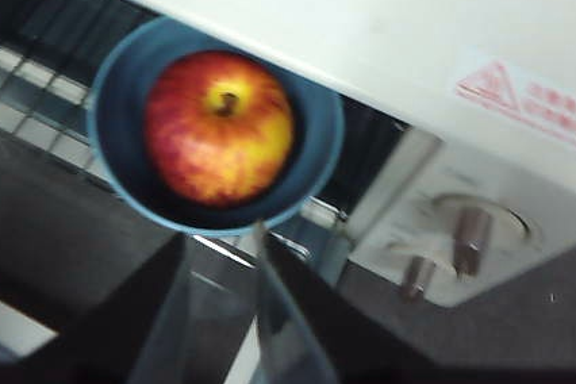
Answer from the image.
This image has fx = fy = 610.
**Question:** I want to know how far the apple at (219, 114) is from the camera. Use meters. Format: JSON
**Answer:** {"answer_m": 0.276}

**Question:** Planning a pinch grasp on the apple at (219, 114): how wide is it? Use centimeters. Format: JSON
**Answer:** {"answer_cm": 6.9}

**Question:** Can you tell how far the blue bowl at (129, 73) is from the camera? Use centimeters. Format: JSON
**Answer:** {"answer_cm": 30.6}

